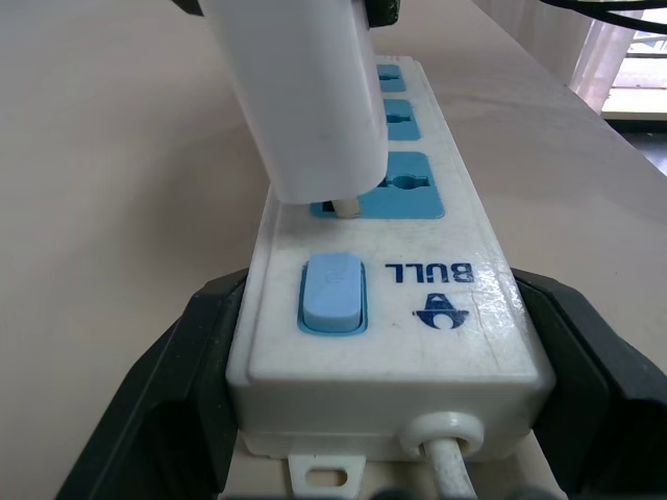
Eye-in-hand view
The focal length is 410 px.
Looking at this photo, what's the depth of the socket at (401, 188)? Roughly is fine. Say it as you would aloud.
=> One hundred twenty millimetres
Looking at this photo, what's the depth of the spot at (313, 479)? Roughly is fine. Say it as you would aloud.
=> Eighty-nine millimetres
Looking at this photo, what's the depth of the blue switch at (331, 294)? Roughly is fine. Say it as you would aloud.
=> Seventy-nine millimetres
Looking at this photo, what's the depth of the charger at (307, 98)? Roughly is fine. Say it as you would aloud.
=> Sixty-eight millimetres
